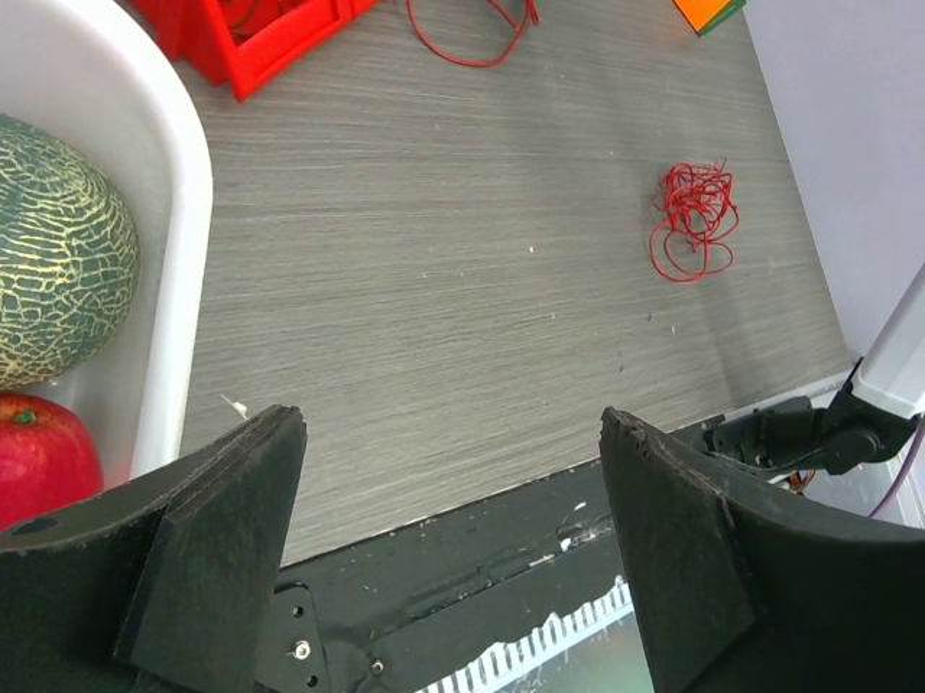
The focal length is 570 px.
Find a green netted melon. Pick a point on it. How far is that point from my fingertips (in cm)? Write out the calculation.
Where the fingertips would meet: pixel (450, 419), depth ≈ 14.9 cm
Green netted melon: pixel (68, 237), depth ≈ 22.0 cm
Ahead = object depth − fingertip depth = 22.0 − 14.9 = 7.1 cm
Right of the fingertips ≈ -15.2 cm
Down from the fingertips ≈ -6.2 cm
Total distance = √(ahead² + right² + down²) = √(7.1² + (-15.2)² + (-6.2)²) = 17.9 cm
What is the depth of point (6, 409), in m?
0.239
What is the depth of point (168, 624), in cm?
7.9
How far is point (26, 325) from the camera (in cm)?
21.3
